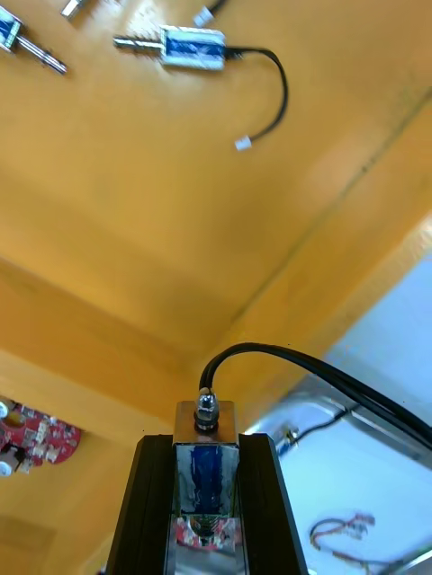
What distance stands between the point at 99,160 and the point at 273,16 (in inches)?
4.57

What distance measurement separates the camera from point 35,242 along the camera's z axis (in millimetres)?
219

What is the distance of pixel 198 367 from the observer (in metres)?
0.262

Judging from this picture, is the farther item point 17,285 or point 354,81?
point 17,285

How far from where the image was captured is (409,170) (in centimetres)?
18.0

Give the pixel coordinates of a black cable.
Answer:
[308,361]

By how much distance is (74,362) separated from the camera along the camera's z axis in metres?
0.199

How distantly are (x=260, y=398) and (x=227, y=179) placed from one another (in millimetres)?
128

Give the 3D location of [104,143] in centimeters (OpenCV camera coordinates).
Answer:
(-5.7, -7.5, 19.6)

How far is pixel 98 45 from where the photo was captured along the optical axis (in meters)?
0.175

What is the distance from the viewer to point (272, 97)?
190 millimetres

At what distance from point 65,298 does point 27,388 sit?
0.211 ft

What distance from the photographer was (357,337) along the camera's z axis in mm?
269

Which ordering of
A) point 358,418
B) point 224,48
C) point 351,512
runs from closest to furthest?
point 224,48 → point 358,418 → point 351,512

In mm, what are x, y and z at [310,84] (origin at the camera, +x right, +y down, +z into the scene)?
(55, -104, 188)

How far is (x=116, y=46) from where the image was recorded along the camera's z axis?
17.1 centimetres

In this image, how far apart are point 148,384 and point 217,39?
0.192m

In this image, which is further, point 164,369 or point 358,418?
point 358,418
